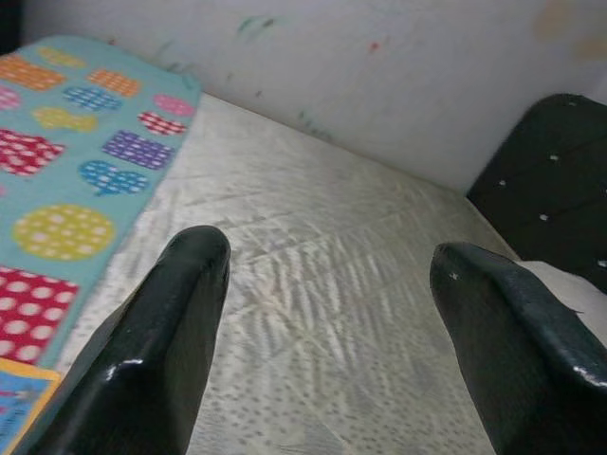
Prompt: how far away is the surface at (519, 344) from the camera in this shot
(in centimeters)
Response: Around 6.5 cm.

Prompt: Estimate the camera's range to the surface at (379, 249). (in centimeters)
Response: Close to 97.6 cm.

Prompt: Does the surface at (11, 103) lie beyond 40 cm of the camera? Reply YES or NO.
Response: YES

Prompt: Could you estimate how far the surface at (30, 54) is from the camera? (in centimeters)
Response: Around 98.3 cm.

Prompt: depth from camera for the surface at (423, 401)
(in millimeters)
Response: That's 619 mm.

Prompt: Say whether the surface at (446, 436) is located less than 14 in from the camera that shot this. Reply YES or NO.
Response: NO

